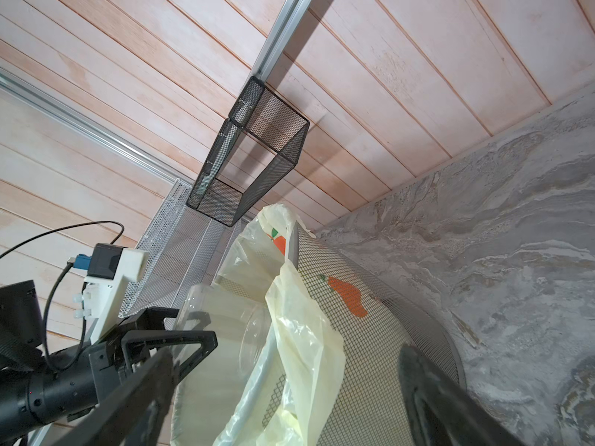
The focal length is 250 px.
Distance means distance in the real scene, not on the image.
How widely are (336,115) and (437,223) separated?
27.3cm

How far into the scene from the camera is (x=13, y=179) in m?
0.582

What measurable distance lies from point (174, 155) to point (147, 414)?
0.764 meters

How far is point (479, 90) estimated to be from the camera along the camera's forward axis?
1.330 ft

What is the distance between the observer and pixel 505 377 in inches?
11.33

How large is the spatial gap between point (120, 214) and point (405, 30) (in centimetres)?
76.6

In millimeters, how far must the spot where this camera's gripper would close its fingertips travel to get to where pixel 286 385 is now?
104

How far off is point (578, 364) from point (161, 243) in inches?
28.64

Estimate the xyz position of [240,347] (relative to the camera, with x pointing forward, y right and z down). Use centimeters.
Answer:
(38.1, -8.9, 17.8)

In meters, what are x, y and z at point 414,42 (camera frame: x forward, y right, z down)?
(0.383, 0.177, -0.256)

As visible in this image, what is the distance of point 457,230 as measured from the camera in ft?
1.346

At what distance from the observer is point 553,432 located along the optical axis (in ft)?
0.803

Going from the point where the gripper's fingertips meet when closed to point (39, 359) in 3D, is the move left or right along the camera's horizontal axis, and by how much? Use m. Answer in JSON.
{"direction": "left", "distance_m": 0.224}

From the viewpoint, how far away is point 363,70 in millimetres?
432

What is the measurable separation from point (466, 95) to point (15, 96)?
3.471 feet

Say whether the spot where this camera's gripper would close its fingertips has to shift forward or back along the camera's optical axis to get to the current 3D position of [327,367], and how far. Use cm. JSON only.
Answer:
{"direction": "forward", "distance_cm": 6.7}

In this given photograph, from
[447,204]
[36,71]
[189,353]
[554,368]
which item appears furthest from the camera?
[36,71]

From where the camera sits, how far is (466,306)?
352 millimetres

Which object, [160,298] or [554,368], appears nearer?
[554,368]

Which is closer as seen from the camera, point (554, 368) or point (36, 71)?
point (554, 368)

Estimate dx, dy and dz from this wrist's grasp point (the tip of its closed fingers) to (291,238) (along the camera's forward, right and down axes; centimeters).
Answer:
(13.2, -0.4, -3.6)

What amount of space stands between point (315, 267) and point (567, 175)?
0.342 metres

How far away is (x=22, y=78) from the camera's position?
0.622m

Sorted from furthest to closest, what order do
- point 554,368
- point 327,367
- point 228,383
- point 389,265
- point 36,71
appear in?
1. point 36,71
2. point 389,265
3. point 228,383
4. point 554,368
5. point 327,367

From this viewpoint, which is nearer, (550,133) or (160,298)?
(550,133)

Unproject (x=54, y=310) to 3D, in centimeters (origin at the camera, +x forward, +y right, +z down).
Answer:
(54.7, -55.3, 18.5)

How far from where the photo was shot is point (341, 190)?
66.9cm
